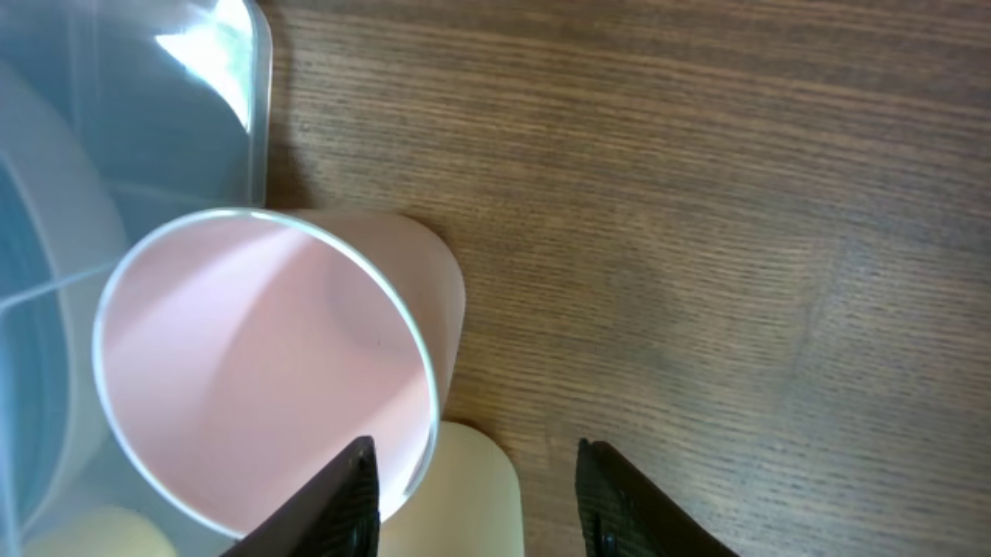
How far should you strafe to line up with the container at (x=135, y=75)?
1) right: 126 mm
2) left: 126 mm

2) left: 126 mm

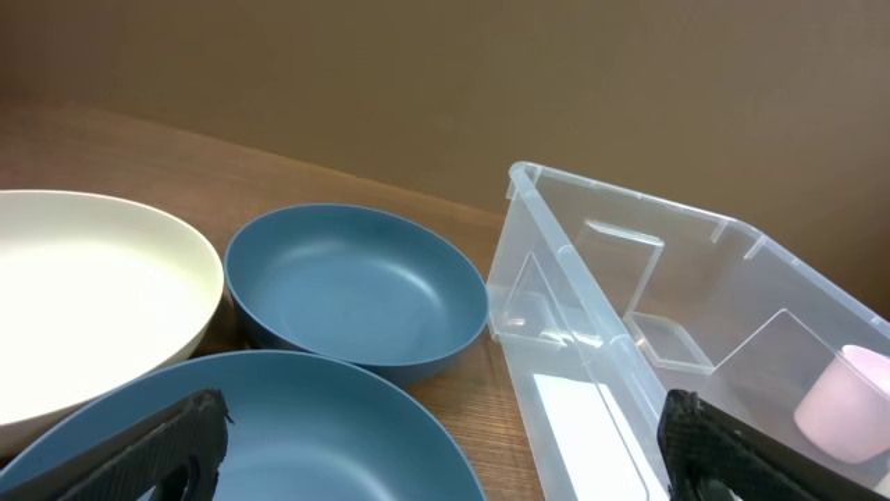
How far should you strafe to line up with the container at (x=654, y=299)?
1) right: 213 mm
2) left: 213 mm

1) right: 213 mm

